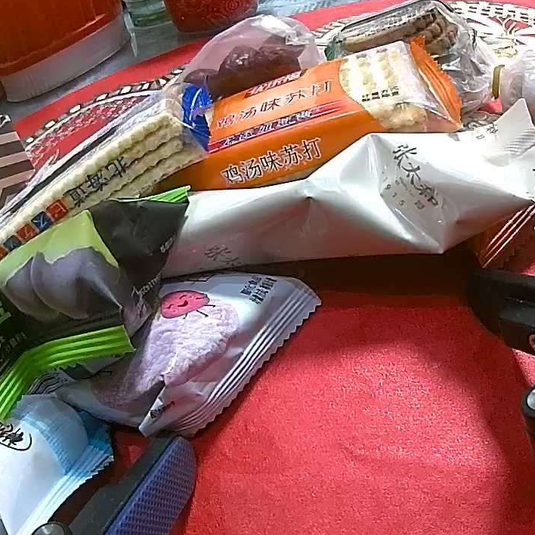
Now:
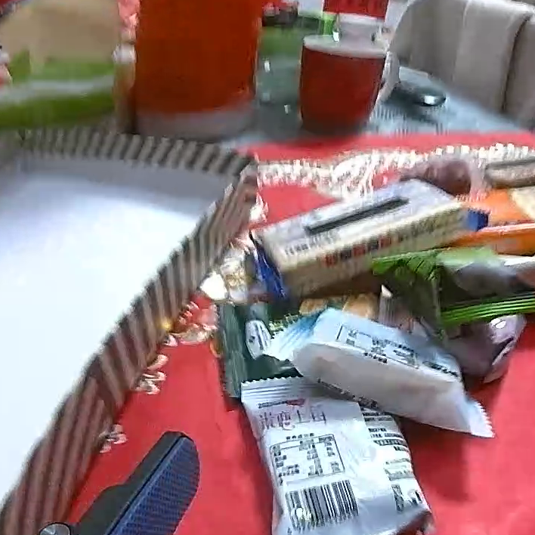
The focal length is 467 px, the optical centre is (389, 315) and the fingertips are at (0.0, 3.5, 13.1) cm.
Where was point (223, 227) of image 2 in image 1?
out of view
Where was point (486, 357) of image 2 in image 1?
[125, 404]
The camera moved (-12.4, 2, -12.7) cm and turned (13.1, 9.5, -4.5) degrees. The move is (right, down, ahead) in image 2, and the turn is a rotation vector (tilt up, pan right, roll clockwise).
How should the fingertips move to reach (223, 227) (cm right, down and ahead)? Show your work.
Same point in image 1: out of view, so can't triangulate
Depth by eye ≈ 24.3 cm
Right of the camera ≈ -9.2 cm
Down from the camera ≈ -4.9 cm
Offset = (right, down, depth) - fingertips = (-9.2, -4.9, 24.3) - (0.0, 3.5, 13.1) = (-9.2, -8.4, 11.2) cm
Between the fingers? no
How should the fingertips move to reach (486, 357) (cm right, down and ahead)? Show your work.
Same point in image 1: (125, 404)
Lens distortion: large, but it has little effect on this depth
With the camera's turn undone = (125, 404) rotated by (-13.1, -9.5, 4.5) degrees = (-28, 512)
Shift in x = -28 - 486 = -514 px
Pixels from centre = -28 - 389 = -417 px
Depth = (focal length * move right - pixels from centre * move ahead) / shift = (467 * (-12.4) - (-417) * (-12.7)) / (-514) = (-5790.8 - 5295.9) / (-514) = -11086.7 / (-514) = 21.6 cm
Right of the camera = (x - centre x) * depth / focal length = (486 - 389) * 21.6 / 467 = 4.5 cm
Down from the camera = (y - centre y) * depth / focal length = (357 - 315) * 21.6 / 467 = 1.9 cm
Offset = (right, down, depth) - fingertips = (4.5, 1.9, 21.6) - (0.0, 3.5, 13.1) = (4.5, -1.6, 8.5) cm
Between the fingers? no
